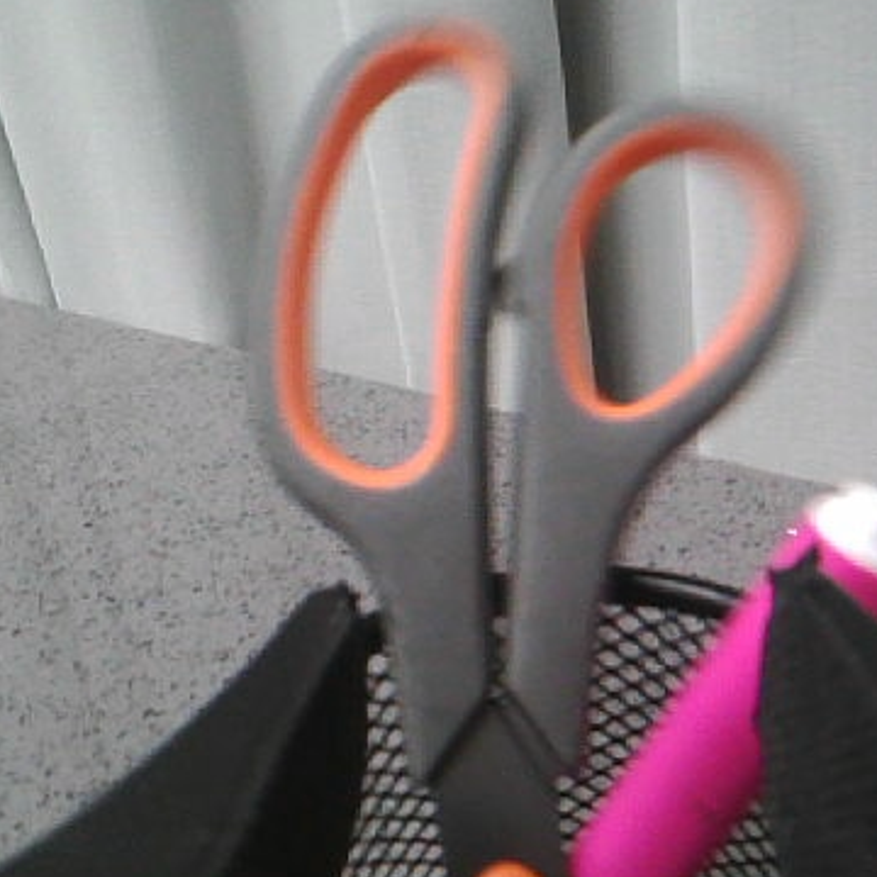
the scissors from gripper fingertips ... 41 mm
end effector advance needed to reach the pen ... 15 mm
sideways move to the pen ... right by 13 mm
